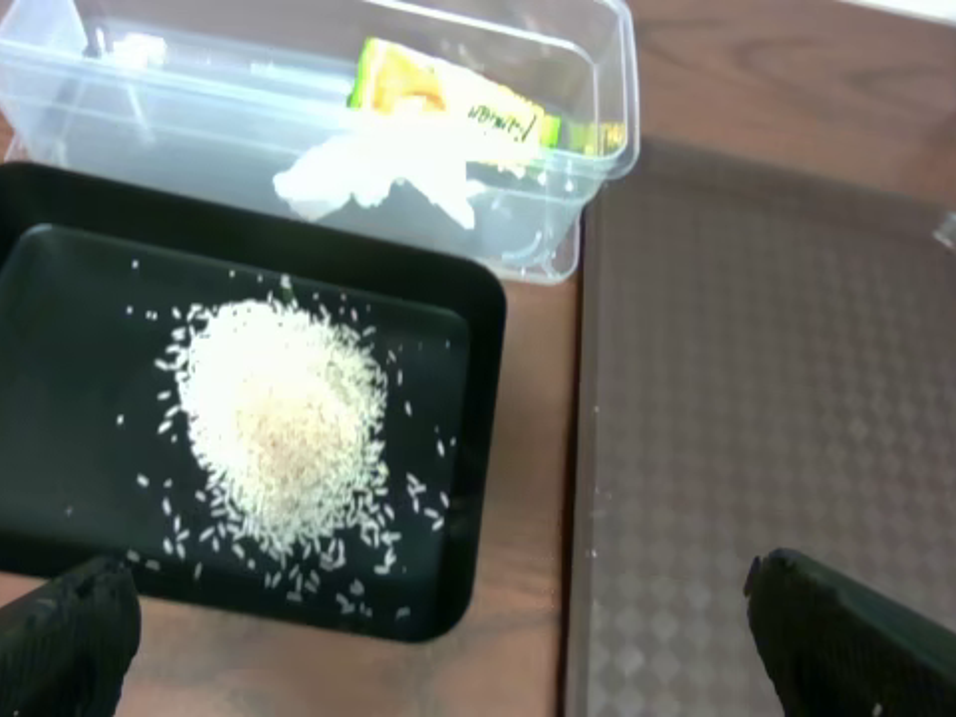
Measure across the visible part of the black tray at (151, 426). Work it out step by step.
Physical span ~ 17.0 cm
Edge pixels: (130, 549), (190, 199)
Span in pixels = sqrt((190 - 130)**2 + (549 - 199)**2) = 355 px
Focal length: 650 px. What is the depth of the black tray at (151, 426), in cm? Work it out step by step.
Distance from the camera = focal length * physical span / span in pixels = 650 * 17.0 / 355 = 31.1 cm
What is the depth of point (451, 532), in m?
0.313
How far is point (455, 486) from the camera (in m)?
0.324
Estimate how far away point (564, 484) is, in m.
0.337
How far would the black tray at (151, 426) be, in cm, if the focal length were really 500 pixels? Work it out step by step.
Distance from the camera = focal length * physical span / span in pixels = 500 * 17.0 / 355 = 23.9 cm
